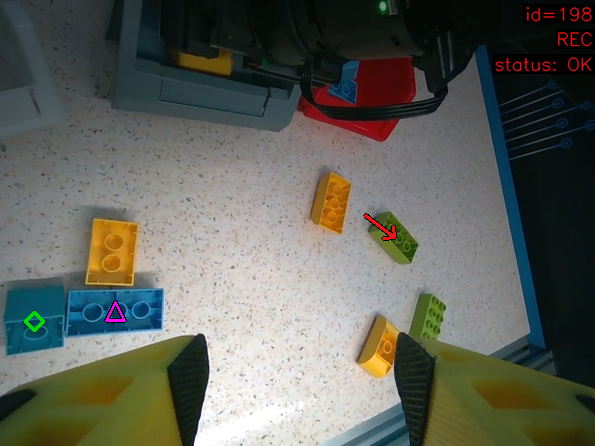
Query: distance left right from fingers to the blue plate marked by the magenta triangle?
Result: left by 136 mm
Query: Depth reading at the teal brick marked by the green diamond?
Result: around 233 mm
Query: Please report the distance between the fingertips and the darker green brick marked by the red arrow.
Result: around 367 mm
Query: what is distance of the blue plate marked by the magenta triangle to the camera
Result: around 262 mm
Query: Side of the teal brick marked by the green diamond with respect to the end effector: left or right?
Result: left
